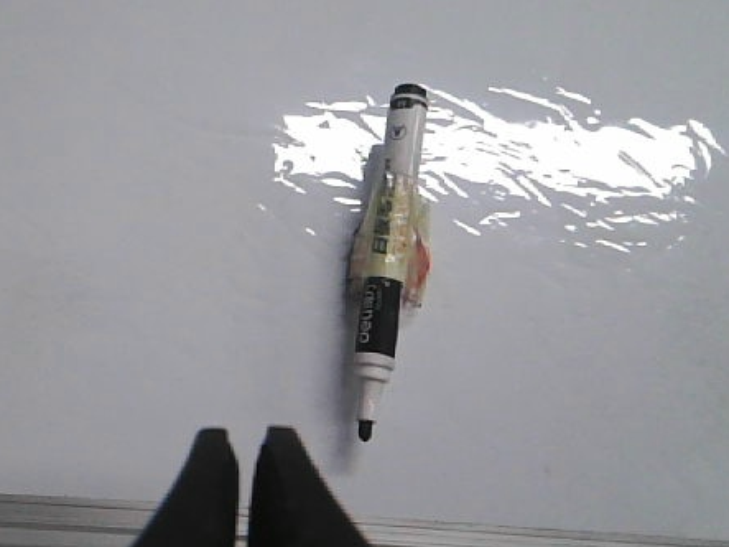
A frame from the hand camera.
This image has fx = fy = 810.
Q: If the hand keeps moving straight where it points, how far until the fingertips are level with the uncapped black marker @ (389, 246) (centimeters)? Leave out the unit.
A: 17.7
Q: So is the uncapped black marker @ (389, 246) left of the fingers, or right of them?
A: right
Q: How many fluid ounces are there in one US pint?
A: There are 16 US fluid ounces in one US pint.
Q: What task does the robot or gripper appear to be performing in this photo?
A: Reaching for a pen-like object
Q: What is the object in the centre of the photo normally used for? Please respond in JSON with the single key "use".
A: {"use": "writing or drawing"}
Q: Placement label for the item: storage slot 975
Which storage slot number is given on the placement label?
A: Slot 975
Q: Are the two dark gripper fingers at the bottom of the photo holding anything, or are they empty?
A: Empty
